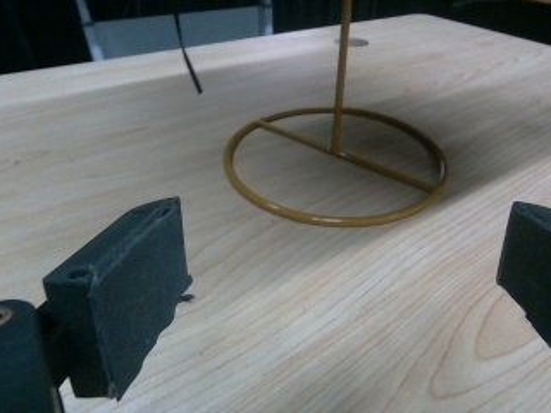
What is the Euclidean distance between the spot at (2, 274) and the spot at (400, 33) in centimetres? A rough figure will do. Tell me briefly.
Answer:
As the crow flies, the spot at (2, 274) to the spot at (400, 33) is 58 cm.
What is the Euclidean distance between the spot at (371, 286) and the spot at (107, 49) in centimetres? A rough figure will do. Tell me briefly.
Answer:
As the crow flies, the spot at (371, 286) to the spot at (107, 49) is 169 cm.
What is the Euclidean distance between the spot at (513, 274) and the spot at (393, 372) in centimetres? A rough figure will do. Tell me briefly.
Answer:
As the crow flies, the spot at (513, 274) to the spot at (393, 372) is 8 cm.
